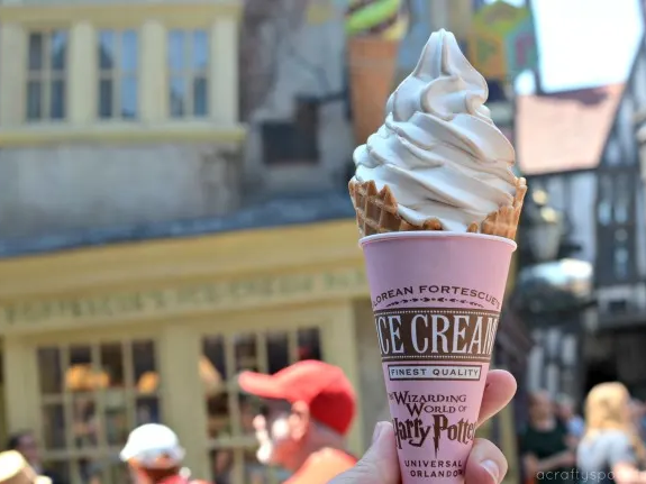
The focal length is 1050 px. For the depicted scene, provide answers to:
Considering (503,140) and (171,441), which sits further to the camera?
(171,441)

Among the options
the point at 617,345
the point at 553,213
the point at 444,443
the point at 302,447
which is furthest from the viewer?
the point at 617,345

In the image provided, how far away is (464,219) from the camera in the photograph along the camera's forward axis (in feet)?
6.76

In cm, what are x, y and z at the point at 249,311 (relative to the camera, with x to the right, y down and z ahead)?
(-60, 58, 872)

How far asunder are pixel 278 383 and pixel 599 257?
26.6 metres

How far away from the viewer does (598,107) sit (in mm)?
30683

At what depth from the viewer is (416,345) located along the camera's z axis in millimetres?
1956

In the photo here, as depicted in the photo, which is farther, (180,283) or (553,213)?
(553,213)

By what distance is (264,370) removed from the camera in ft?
28.4

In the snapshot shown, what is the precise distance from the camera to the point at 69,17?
31.6ft

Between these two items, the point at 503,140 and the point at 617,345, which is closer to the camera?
the point at 503,140

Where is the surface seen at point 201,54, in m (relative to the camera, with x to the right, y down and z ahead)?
(-1.12, -1.74, 9.75)

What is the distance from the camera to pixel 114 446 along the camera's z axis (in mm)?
8845

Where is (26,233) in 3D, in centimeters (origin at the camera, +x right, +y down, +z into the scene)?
(-264, -8, 937)

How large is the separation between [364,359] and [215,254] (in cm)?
154

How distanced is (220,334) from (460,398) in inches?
272

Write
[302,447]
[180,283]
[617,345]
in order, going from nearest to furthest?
[302,447], [180,283], [617,345]

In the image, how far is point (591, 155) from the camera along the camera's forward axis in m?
30.3

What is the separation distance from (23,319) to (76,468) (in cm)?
133

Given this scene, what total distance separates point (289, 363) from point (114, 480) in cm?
181

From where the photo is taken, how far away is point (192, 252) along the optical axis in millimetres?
8563

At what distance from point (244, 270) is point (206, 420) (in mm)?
1283

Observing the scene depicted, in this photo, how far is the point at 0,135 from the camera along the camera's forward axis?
939cm
